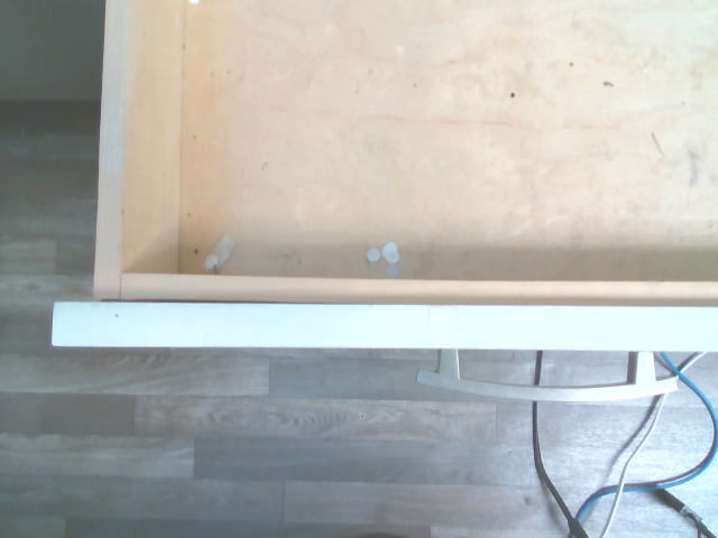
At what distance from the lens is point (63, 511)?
1115 millimetres

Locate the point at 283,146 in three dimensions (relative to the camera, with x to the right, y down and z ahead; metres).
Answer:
(-0.046, -0.070, 0.408)

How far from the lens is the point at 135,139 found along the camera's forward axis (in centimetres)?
32.1

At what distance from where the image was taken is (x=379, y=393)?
110.6cm

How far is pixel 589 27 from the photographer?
1.333ft

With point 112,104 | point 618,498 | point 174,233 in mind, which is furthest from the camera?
point 618,498

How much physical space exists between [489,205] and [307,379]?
761mm

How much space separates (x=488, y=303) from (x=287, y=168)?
0.160 meters

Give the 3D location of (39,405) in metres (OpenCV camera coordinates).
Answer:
(-0.526, 0.234, 1.129)

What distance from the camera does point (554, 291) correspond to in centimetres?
31.0

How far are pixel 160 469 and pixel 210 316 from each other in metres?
0.916

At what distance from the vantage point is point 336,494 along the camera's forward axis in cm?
109.6

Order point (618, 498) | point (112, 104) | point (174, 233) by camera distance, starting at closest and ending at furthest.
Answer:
point (112, 104), point (174, 233), point (618, 498)

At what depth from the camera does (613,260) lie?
400 millimetres

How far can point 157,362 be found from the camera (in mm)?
1124

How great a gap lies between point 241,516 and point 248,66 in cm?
87.5

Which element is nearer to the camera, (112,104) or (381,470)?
(112,104)

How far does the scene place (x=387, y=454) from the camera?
1097 millimetres

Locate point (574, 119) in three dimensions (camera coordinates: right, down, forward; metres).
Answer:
(0.127, -0.085, 0.404)

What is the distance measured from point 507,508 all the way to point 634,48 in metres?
0.857

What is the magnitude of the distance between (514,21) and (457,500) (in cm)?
86.1

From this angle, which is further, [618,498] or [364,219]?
[618,498]

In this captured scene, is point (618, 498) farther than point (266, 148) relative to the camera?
Yes
